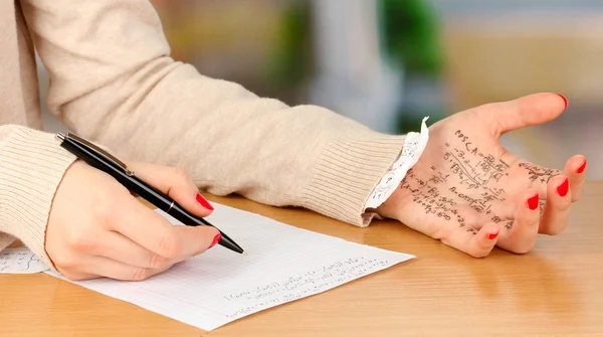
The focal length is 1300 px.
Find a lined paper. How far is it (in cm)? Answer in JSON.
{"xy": [252, 274], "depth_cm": 77.6}
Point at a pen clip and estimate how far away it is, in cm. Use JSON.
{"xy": [97, 150], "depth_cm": 79.3}
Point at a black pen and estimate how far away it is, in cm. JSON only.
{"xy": [135, 183], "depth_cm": 78.4}
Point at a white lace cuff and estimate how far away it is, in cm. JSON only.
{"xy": [400, 166], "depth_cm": 87.9}
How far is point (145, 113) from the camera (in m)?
1.00
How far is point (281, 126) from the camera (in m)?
0.96
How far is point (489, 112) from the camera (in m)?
0.89
